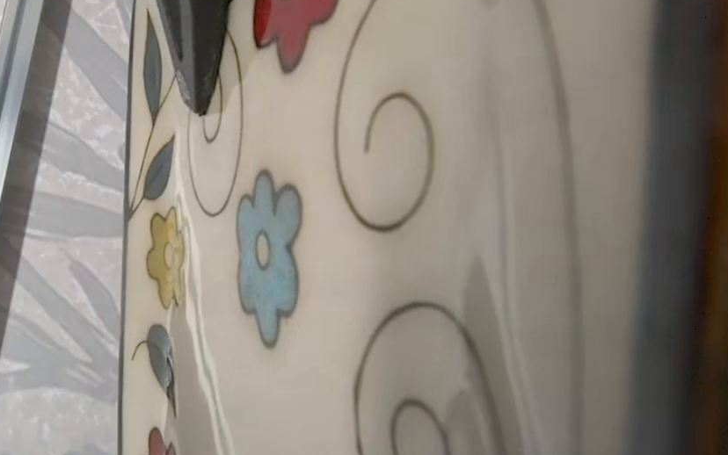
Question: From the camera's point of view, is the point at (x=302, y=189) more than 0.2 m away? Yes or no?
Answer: No.

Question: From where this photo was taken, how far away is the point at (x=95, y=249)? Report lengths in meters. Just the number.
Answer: 0.467

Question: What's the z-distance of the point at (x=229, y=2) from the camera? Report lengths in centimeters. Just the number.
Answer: 14.2

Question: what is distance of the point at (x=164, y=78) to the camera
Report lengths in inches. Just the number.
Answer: 7.5

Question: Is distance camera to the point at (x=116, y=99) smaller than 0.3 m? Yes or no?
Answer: No.

